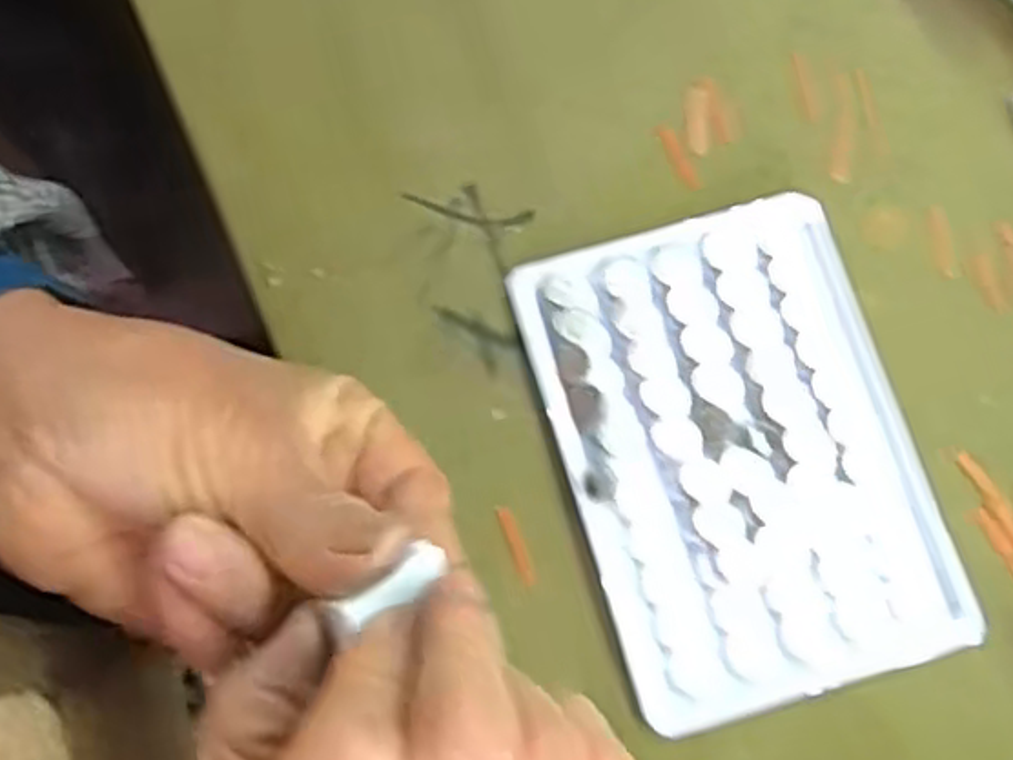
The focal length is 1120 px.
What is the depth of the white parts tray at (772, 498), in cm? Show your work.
Opposite edges: (671, 225), (820, 698)
Physical size ≈ 13.8 cm
Size in pixels = √((820 − 671)² + (698 − 225)²) = 496 px
Depth = focal length × physical size ÷ size in pixels = 1120 × 13.8 ÷ 496 = 31.2 cm
